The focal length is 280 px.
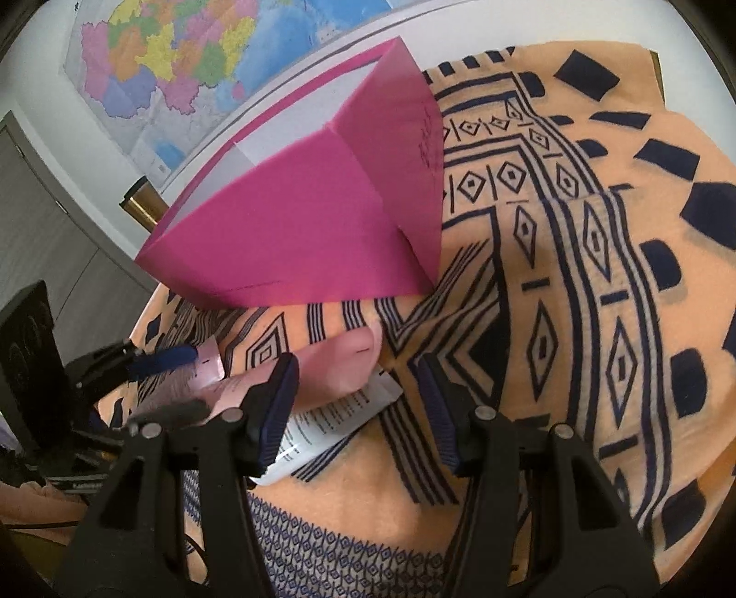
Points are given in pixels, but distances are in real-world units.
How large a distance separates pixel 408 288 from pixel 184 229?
14.4cm

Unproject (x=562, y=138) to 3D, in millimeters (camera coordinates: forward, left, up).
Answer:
(164, -171, 125)

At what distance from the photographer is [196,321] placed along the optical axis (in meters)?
0.295

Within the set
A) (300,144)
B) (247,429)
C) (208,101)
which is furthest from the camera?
(208,101)

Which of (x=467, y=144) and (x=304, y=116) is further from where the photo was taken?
(x=304, y=116)

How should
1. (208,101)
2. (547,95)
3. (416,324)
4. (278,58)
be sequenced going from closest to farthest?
(416,324) < (547,95) < (278,58) < (208,101)

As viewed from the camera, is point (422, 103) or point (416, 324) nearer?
point (416, 324)

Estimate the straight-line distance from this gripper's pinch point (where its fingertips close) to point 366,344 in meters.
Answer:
0.012

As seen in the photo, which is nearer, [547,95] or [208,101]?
[547,95]

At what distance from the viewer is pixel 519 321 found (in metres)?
0.114

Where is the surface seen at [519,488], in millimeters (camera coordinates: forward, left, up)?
(43, -36, -44)

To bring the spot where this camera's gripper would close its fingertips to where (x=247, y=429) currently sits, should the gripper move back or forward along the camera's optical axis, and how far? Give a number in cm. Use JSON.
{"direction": "back", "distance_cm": 5.9}

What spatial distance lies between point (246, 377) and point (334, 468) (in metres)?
0.072

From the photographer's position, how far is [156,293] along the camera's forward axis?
48.9 centimetres

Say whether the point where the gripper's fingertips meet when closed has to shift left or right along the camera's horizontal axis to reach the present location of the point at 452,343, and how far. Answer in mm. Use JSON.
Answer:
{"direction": "right", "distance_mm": 45}

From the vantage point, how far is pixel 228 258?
0.571 feet

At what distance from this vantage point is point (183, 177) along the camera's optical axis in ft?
1.886

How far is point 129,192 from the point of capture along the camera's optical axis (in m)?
0.402

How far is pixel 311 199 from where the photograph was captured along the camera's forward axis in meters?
0.114

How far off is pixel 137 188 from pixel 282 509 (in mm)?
583

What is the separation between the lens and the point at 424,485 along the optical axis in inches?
3.67

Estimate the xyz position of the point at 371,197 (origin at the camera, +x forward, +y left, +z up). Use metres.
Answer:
(0.106, -0.006, 0.036)

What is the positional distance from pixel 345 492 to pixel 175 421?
9.9cm

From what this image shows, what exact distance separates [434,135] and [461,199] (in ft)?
0.228

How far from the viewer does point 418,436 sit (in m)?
0.109

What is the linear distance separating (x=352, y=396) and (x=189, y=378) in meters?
0.165

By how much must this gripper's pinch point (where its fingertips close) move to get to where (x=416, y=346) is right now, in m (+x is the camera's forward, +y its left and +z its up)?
(0.008, -0.029, 0.008)
